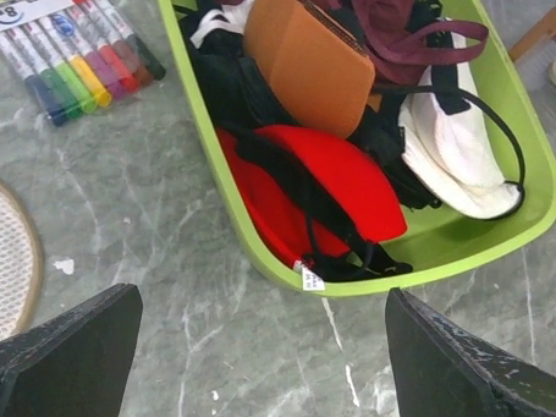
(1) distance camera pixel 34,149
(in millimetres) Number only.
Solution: 388
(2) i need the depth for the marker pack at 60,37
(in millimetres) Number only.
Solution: 419
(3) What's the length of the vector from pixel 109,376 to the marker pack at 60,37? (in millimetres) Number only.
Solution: 367
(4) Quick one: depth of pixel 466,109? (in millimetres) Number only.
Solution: 353
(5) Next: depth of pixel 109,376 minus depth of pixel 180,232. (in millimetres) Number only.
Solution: -272
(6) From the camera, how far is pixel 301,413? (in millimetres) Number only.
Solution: 367
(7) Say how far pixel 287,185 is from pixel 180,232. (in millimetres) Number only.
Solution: 88
